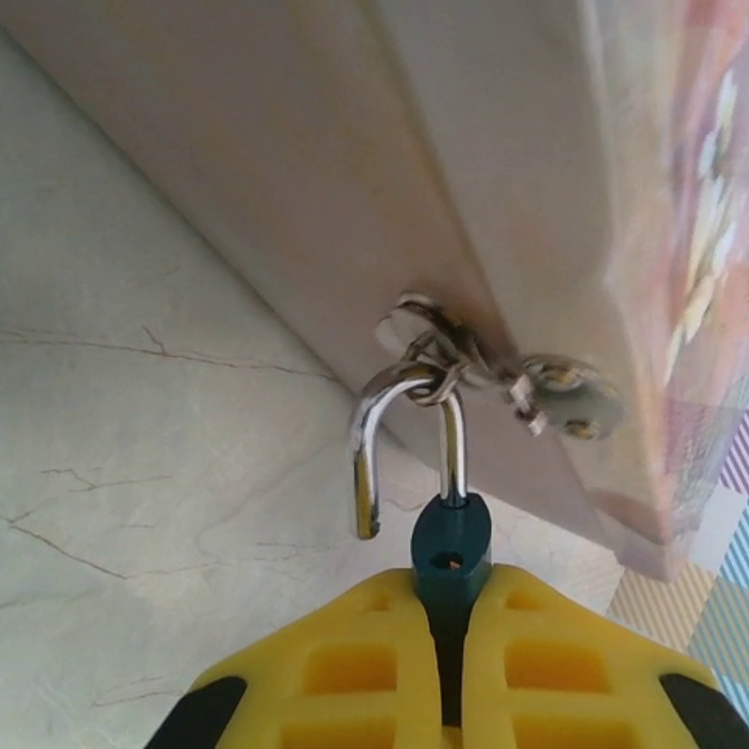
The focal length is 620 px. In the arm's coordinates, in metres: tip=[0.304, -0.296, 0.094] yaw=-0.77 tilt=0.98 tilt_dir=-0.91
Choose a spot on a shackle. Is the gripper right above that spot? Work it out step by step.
Shackle: pixel (408, 375)
Where the gripper would land: (159, 442)
Gap right in the picture ≈ 0.007 m
Gap up in the picture ≈ 0.035 m
Picture right, in the arm's axes = (cos(yaw), sin(yaw)) = (cos(-0.77), sin(-0.77)) = (0.718, -0.696)
Picture up, in the arm's axes = (-sin(yaw), cos(yaw)) = (0.696, 0.718)
Move = gap right × picture right + gap up × picture up = 0.007 × (0.718, -0.696) + 0.035 × (0.696, 0.718) = (0.029, 0.020) m
New position = tip + move = (0.304, -0.296) + (0.029, 0.020) = (0.333, -0.276) m
Length of the move = √(0.029² + 0.020²) = 0.035 m
Lined up (within 0.02 m)? 0.035 ≥ 0.02, so no
